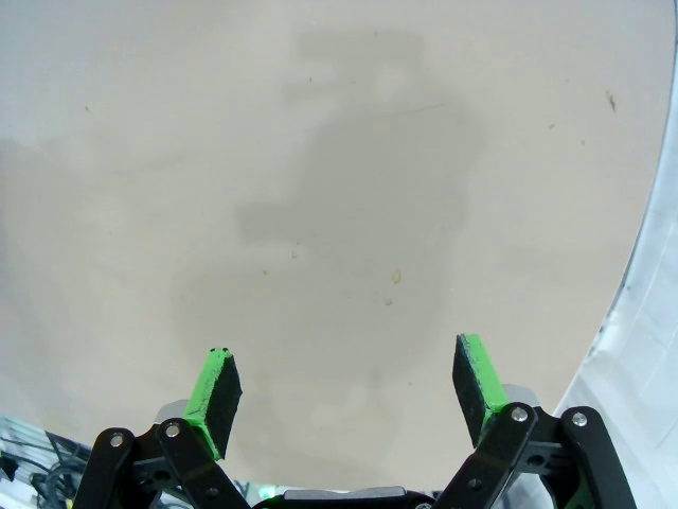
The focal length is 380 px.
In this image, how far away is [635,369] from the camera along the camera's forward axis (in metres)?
0.97

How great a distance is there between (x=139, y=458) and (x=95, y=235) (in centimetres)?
23.7

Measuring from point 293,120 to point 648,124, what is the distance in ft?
0.99

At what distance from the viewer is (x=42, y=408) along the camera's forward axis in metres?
0.34

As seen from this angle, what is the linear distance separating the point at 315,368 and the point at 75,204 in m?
0.24

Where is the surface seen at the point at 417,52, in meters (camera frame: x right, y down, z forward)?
(0.051, -0.137, 0.222)

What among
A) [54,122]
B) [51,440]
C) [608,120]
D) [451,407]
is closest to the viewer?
[54,122]

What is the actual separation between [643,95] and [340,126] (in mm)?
266

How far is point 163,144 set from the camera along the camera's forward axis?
0.24m

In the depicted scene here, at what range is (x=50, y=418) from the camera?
1.141ft

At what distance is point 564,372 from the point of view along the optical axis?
0.34m

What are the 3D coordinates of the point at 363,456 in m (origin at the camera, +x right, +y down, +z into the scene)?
(0.026, 0.207, 0.374)

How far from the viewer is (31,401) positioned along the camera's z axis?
1.102ft

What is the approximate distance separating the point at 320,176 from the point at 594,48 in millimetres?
240

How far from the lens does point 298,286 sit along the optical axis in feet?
0.94

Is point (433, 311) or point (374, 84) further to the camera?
point (433, 311)

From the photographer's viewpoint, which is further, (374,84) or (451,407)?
(451,407)

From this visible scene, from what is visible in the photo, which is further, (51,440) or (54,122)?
(51,440)

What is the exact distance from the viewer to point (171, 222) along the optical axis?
261 millimetres

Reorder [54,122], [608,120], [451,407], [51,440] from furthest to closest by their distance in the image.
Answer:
[51,440] → [451,407] → [608,120] → [54,122]

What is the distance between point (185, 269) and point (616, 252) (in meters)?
0.37

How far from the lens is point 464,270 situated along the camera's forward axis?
0.949 ft

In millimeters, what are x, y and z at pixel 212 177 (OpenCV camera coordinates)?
(-88, -58, 250)
